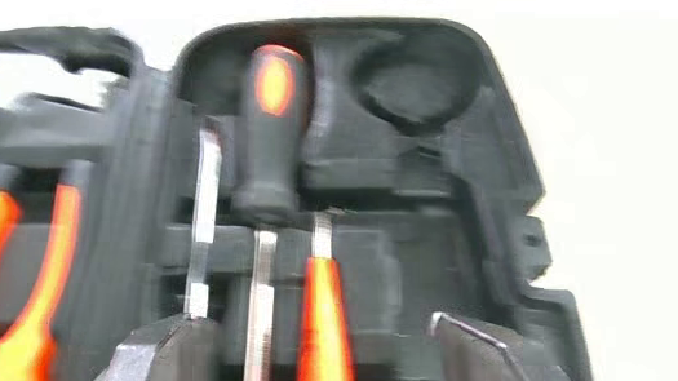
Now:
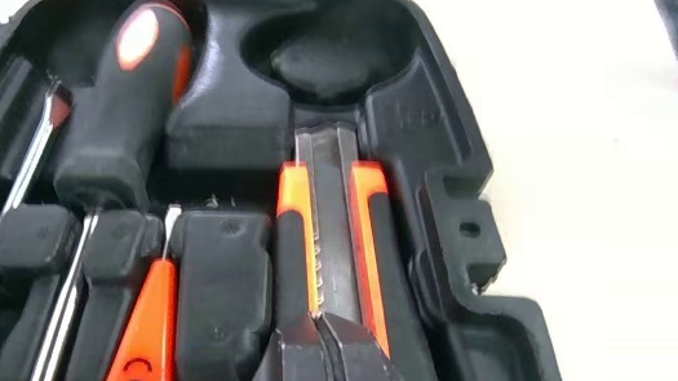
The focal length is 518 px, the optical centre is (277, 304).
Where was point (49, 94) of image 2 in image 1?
[202, 126]
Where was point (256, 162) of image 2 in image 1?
[371, 184]
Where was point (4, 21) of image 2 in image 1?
[162, 67]
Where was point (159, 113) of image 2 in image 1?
[296, 146]
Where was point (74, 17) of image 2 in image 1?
[209, 56]
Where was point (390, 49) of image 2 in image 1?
[462, 77]
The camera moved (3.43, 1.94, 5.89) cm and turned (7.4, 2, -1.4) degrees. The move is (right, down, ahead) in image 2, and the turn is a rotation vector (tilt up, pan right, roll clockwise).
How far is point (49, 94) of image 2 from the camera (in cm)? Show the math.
Match in image 1: (202, 126)
Lens distortion: small
With the camera's turn undone = (202, 126) rotated by (-7.4, -2, 1.4) degrees = (190, 195)
Disparity in x = 190 - 49 = 141 px
Pixels from centre = 190 - 277 = -87 px
Depth = (focal length · move right - pixels from centre · move ahead) / disparity = (518 · 3.43 - (-87) · 5.89) / 141 = (1776.74 - (-512.43)) / 141 = 2289.17 / 141 = 16.2 cm
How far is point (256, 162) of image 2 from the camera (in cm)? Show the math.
Match in image 1: (371, 184)
Lens distortion: small
With the camera's turn undone = (371, 184) rotated by (-7.4, -2, 1.4) degrees = (353, 255)
Disparity in x = 353 - 256 = 97 px
Pixels from centre = 353 - 277 = 76 px
Depth = (focal length · move right - pixels from centre · move ahead) / disparity = (518 · 3.43 - 76 · 5.89) / 97 = (1776.74 - 447.64) / 97 = 1329.1 / 97 = 13.7 cm
